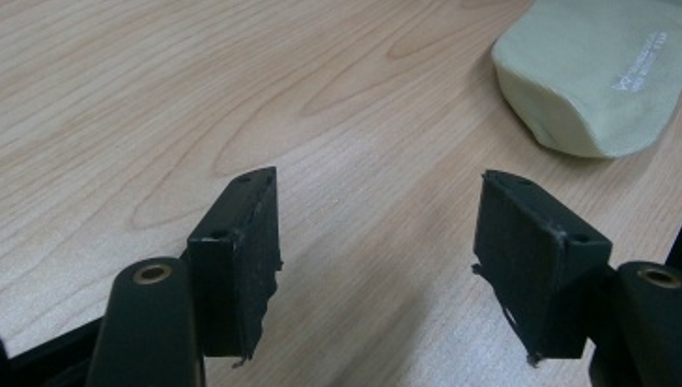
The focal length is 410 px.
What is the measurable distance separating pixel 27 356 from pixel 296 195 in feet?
0.262

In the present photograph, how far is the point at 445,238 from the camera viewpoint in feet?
0.427

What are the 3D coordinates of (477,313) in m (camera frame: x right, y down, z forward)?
(0.040, 0.035, 0.119)

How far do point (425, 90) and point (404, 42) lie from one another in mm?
29

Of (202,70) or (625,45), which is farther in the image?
(625,45)

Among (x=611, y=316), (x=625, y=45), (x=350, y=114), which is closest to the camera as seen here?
(x=611, y=316)

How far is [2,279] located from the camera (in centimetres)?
10.5

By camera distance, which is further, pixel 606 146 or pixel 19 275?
pixel 606 146

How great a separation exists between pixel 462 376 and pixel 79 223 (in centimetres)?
11.5

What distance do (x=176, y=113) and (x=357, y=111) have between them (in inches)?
2.53

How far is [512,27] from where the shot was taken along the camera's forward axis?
0.191 metres

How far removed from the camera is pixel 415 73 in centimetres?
16.7

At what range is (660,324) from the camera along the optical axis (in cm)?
5.5

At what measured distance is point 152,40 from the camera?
0.508 ft

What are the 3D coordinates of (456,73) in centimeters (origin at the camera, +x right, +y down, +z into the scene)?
(4.9, -5.1, 17.1)

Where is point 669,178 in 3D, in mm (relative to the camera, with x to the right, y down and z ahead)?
(130, -6, 159)

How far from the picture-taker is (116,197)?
121 millimetres

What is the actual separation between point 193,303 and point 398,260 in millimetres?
74

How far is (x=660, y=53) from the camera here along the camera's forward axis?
0.185m

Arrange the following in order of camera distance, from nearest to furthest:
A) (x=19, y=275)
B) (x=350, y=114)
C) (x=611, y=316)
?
1. (x=611, y=316)
2. (x=19, y=275)
3. (x=350, y=114)

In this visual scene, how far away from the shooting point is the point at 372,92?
158 mm

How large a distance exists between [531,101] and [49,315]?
0.543ft
